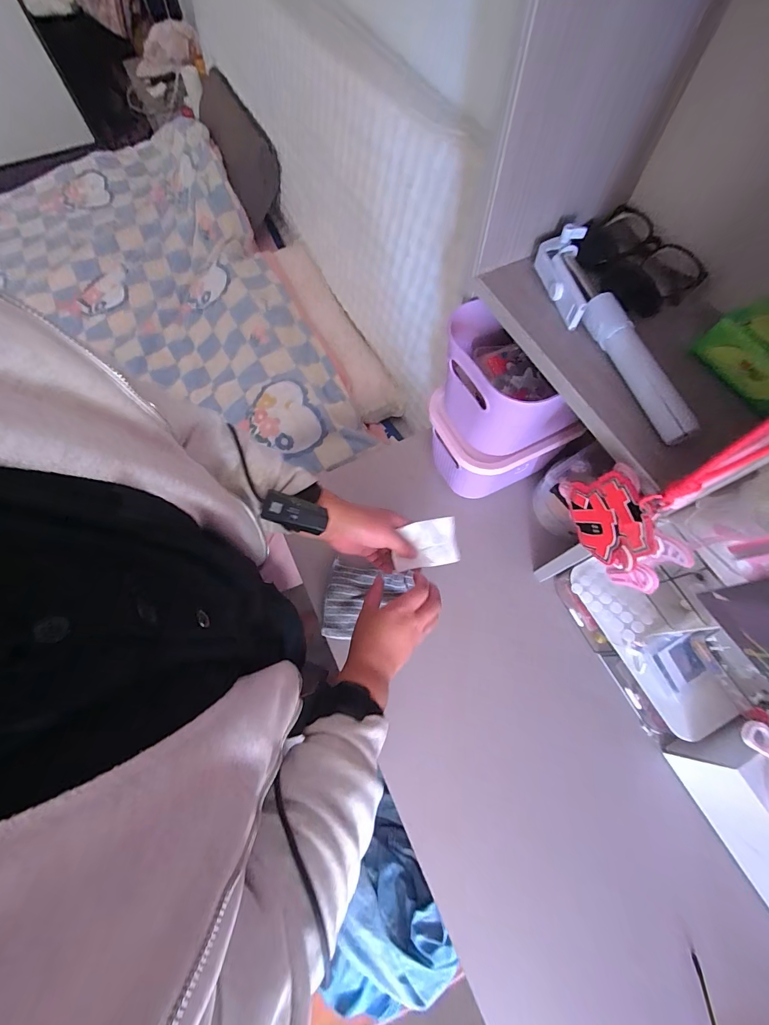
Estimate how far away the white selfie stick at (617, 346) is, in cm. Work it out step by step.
Endpoints: (553, 235), (673, 444)
Physical span: about 23.4 cm
Span in pixels = sqrt((673 - 553)^2 + (444 - 235)^2) = 241 px
Focal length: about 370 px
Depth = focal length * physical span / span in pixels = 370 * 23.4 / 241 = 35.9 cm
